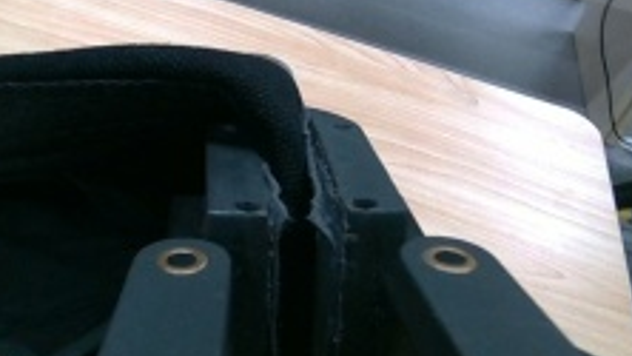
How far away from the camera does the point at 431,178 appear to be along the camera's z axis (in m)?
0.408

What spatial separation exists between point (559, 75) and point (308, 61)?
1366mm

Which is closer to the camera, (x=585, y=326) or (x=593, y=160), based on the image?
(x=585, y=326)

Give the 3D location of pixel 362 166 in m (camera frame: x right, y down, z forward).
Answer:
(0.006, -0.002, 0.091)

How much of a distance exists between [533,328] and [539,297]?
1.029 ft

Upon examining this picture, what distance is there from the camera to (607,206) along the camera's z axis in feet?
1.404

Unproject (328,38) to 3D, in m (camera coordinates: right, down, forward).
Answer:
(0.009, -0.114, 0.502)

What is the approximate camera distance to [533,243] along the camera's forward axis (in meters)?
0.387

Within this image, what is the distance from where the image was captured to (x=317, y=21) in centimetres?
161.6

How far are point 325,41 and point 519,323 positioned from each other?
1.483 ft

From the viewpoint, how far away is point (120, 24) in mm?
451

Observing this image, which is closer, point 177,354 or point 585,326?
point 177,354

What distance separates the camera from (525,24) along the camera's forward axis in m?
1.848

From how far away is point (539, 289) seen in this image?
362 mm

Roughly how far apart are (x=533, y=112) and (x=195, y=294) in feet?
1.519

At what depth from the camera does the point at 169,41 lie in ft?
1.476

